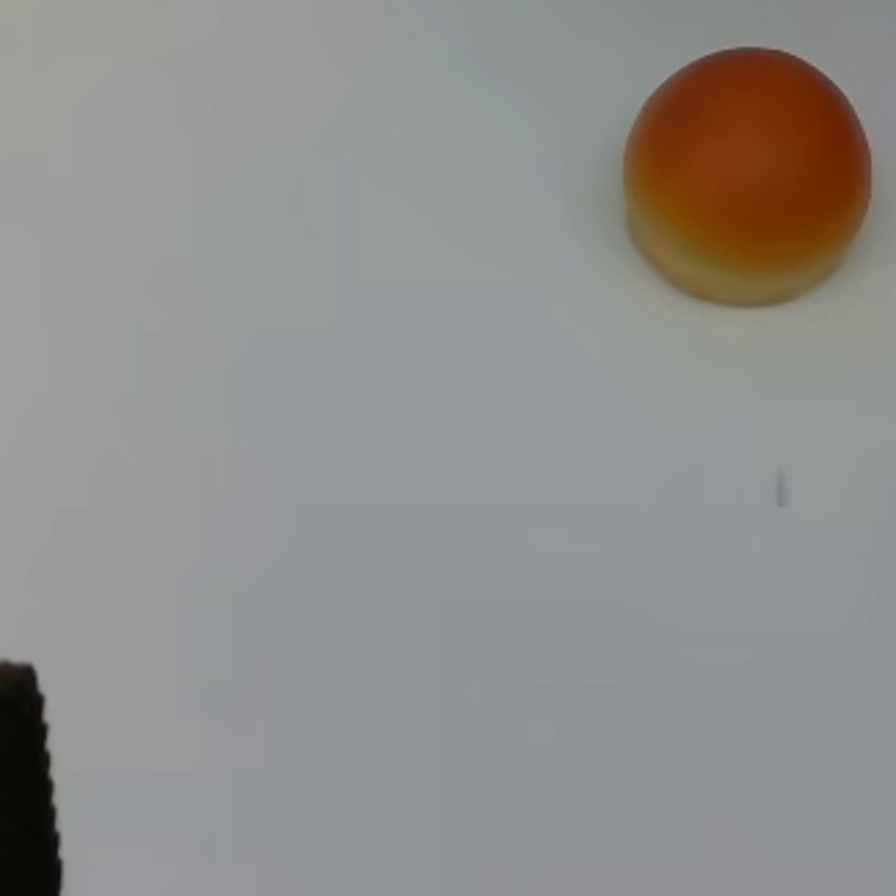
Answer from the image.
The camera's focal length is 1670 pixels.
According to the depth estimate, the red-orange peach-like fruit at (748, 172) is 42 cm from the camera.
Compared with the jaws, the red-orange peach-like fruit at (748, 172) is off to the right.
